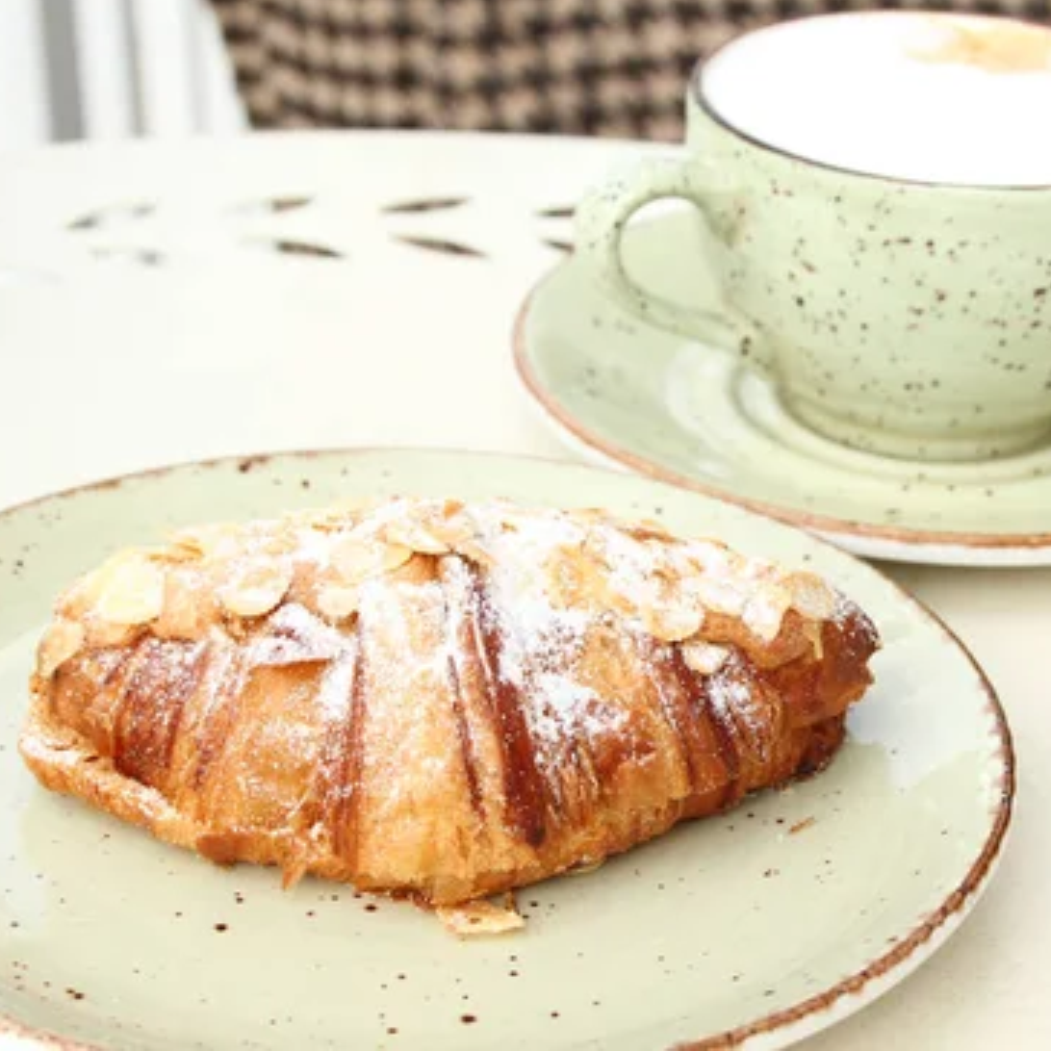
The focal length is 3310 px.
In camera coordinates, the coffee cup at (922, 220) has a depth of sixty-three centimetres.
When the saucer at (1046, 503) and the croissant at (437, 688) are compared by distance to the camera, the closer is the croissant.
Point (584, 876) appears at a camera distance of fifty-three centimetres.
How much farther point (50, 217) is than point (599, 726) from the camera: twenty-three centimetres.
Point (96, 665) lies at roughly fifty-three centimetres from the camera.
